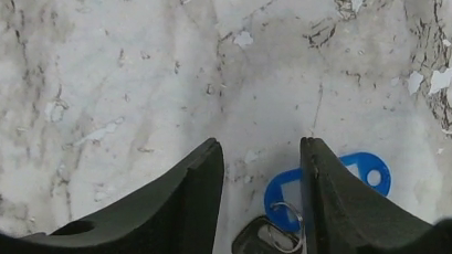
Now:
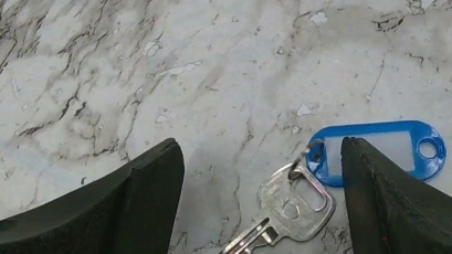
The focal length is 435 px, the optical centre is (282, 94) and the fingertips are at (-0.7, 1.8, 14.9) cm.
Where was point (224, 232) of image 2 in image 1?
out of view
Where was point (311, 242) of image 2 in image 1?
out of view
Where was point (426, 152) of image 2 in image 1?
[373, 181]
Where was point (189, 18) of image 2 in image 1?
[87, 61]
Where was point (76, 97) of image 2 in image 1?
out of view
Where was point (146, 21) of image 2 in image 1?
[32, 73]
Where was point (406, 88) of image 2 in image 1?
[347, 113]
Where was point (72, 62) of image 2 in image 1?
out of view
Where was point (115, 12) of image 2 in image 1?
out of view
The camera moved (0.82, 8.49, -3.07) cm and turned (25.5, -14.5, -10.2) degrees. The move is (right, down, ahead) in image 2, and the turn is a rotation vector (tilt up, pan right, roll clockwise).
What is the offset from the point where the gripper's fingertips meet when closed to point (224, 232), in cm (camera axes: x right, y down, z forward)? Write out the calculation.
In image 1: out of view, so can't triangulate
Depth ~ 14.8 cm
Right of the camera = (x - centre x) * depth / focal length = (224 - 282) * 14.8 / 435 = -2.0 cm
Down from the camera = (y - centre y) * depth / focal length = (232 - 94) * 14.8 / 435 = 4.7 cm
From the fingertips = (right, down, depth) - fingertips = (-2.0, 4.7, 14.8) - (-0.7, 1.8, 14.9) = (-1.3, 2.9, -0.1) cm
Between the fingers? maybe
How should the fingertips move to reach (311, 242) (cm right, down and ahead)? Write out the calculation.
In image 1: out of view, so can't triangulate
Depth ~ 14.3 cm
Right of the camera = (x - centre x) * depth / focal length = (311 - 282) * 14.3 / 435 = 1.0 cm
Down from the camera = (y - centre y) * depth / focal length = (242 - 94) * 14.3 / 435 = 4.9 cm
From the fingertips = (right, down, depth) - fingertips = (1.0, 4.9, 14.3) - (-0.7, 1.8, 14.9) = (1.7, 3.1, -0.6) cm
Between the fingers? maybe
